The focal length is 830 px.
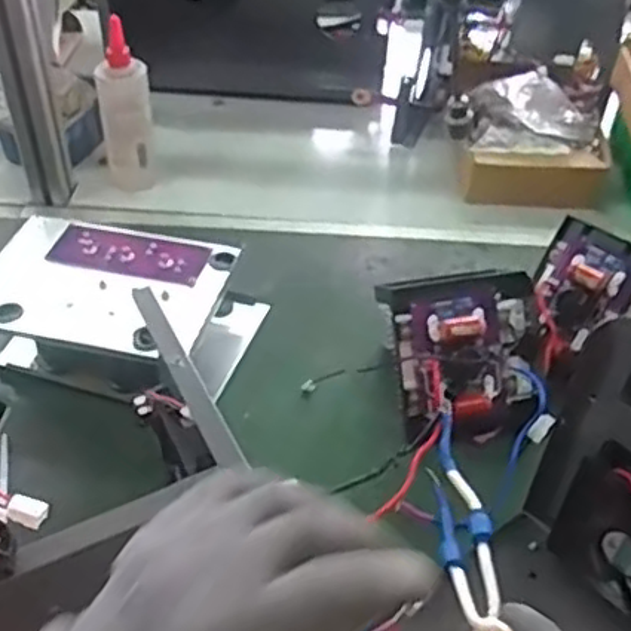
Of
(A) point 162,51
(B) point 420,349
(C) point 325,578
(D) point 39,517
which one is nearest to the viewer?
(C) point 325,578

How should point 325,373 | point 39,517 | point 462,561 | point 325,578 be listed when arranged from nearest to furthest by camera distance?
point 325,578
point 39,517
point 462,561
point 325,373

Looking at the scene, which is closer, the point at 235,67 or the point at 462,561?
the point at 462,561

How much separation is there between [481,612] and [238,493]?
0.231 m

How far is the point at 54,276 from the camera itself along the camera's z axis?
2.268 ft

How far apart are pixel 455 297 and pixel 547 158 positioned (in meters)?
0.310

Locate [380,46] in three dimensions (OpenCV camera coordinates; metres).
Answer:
(0.081, -0.337, 1.076)

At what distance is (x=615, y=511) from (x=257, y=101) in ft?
2.469

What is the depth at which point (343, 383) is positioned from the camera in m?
0.694

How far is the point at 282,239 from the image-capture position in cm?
83.4

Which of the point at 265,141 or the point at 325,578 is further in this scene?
the point at 265,141

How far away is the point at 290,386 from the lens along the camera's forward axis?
27.27 inches

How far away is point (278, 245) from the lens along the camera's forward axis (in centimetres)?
82.0

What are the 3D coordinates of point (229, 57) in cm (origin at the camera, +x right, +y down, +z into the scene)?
(-11.1, -32.8, 107.6)

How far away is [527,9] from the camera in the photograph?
1.119 m

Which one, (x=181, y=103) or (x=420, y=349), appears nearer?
(x=420, y=349)

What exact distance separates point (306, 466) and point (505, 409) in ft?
0.525

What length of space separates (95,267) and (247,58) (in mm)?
488

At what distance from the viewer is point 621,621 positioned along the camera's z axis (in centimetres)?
52.3

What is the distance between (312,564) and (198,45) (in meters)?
0.911

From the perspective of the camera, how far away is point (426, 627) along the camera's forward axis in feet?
1.722

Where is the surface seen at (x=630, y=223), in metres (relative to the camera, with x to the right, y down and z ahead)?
(0.326, -0.094, 0.893)

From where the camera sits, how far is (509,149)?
881 millimetres
